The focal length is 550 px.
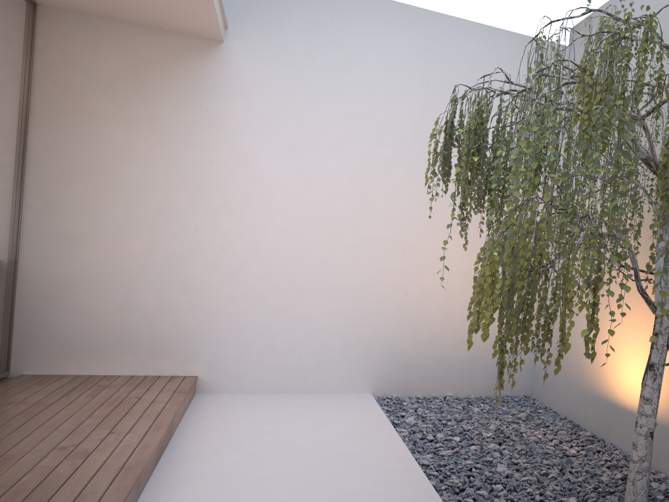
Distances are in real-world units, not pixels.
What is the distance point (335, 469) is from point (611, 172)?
2080mm

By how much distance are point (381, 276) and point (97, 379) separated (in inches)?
81.8

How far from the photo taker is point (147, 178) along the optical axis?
4.48 metres

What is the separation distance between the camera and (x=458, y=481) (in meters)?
2.83

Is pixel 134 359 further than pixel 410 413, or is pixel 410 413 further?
pixel 134 359

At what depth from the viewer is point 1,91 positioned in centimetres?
404

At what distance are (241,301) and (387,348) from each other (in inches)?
47.1

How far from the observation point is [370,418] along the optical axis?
154 inches

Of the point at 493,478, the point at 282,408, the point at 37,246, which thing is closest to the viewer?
the point at 493,478

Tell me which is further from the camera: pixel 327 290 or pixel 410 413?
pixel 327 290

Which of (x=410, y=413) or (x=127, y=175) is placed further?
(x=127, y=175)

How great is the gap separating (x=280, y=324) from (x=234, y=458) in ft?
5.02

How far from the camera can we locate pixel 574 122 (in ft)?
6.37

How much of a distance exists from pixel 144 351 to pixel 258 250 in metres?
1.06

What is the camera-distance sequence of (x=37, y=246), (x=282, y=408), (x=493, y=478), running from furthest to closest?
(x=37, y=246) → (x=282, y=408) → (x=493, y=478)

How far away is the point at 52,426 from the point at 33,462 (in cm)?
53

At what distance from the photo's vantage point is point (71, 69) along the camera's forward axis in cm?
444

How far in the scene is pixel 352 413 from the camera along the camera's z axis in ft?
13.2

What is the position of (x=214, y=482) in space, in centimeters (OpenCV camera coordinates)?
(-54, 111, 283)

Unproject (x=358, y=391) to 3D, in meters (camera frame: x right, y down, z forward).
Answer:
(0.21, 1.16, 4.63)

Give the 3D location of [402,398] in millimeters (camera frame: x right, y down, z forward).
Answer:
(573, 1252, 4660)

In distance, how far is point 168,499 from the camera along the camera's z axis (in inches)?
104

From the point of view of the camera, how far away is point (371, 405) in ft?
14.0
